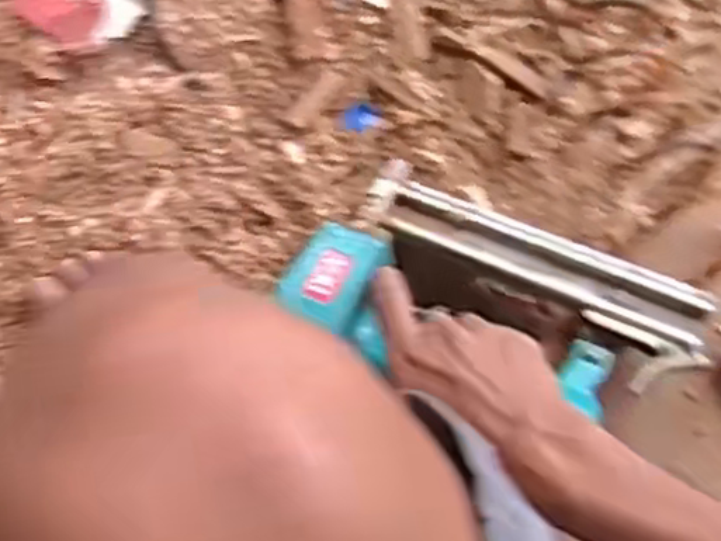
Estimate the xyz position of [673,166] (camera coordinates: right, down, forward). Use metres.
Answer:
(0.197, -0.070, 0.708)

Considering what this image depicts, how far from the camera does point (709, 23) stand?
28.39 inches

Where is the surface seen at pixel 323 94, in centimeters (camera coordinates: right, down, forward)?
(-2.9, -11.8, 65.4)

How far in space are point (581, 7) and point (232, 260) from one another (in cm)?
28.9

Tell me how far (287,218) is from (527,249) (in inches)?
5.94

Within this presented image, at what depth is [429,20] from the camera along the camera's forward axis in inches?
26.65

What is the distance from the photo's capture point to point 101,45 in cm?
59.6

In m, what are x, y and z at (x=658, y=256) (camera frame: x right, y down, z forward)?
(0.179, -0.009, 0.675)

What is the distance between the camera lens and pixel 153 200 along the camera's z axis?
2.023 ft

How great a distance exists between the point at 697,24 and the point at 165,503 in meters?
0.626

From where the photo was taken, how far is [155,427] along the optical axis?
0.627ft

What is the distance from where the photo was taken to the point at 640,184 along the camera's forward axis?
28.28 inches

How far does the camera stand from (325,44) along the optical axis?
651 millimetres

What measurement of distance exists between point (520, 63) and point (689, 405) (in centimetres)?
24.0

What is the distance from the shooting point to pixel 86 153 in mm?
591

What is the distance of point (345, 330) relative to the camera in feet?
1.936
